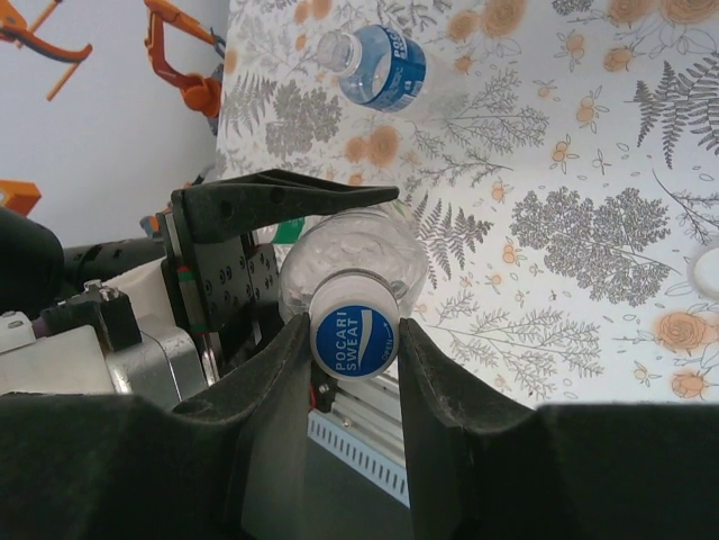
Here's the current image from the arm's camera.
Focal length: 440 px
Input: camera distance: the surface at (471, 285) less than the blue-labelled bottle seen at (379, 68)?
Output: No
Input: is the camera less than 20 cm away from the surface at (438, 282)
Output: No
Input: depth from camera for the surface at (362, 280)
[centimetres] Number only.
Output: 14.5
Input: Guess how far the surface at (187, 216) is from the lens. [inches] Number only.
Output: 6.8
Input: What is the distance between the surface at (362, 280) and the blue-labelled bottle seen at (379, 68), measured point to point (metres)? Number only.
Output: 0.261
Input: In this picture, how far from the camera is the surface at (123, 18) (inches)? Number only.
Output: 26.0
